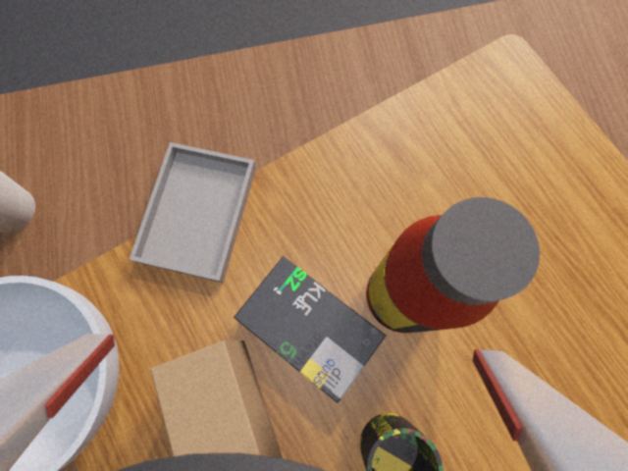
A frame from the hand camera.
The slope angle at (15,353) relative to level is 0°.
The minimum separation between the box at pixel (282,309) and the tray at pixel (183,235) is 0.02 m.
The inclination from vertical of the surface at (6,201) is 8°.
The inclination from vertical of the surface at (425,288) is 18°.
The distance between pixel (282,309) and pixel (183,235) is 0.08 m.
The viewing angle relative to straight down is 14°.
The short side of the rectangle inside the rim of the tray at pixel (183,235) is 0.05 m.
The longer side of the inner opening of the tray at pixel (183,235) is 0.07 m.
